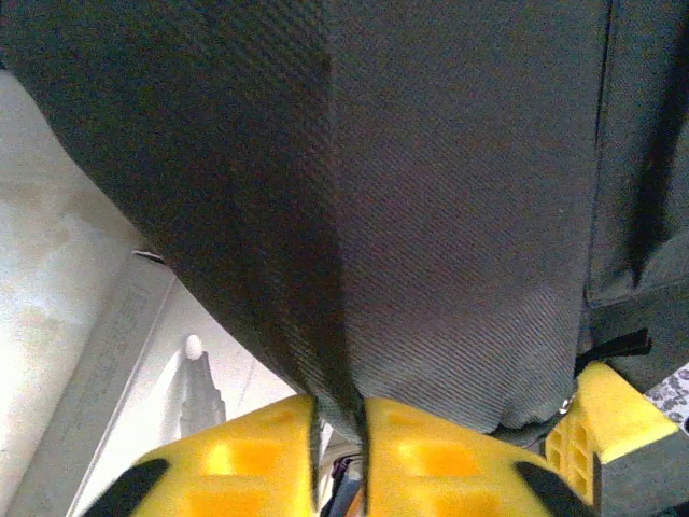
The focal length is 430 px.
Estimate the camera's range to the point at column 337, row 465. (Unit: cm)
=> About 20.2 cm
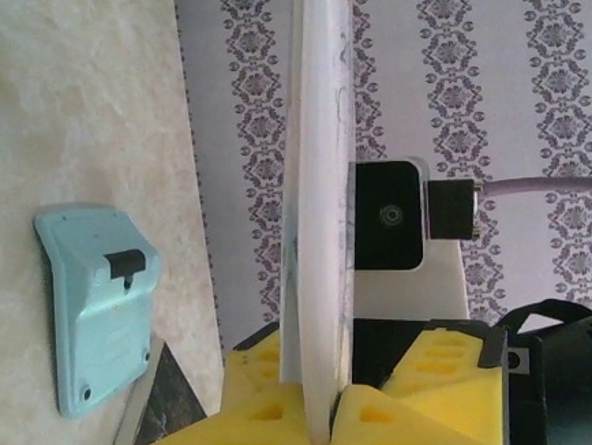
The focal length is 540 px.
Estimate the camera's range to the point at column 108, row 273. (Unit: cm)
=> About 38.8 cm
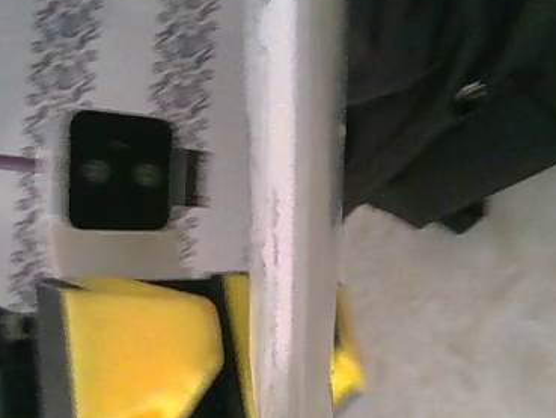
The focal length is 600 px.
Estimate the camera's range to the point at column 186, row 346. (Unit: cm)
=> About 12.9 cm
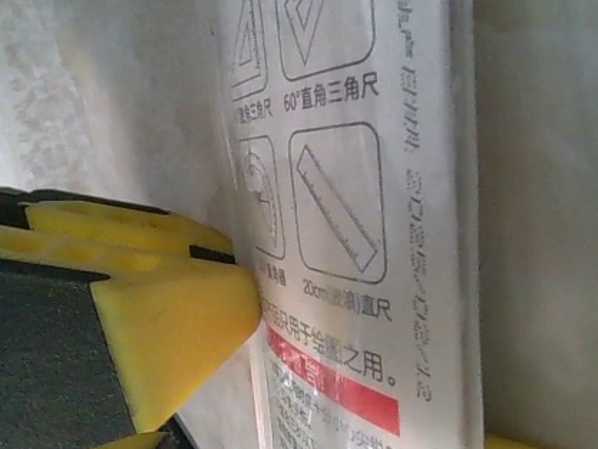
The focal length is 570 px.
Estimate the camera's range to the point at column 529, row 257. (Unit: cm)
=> About 7.8 cm
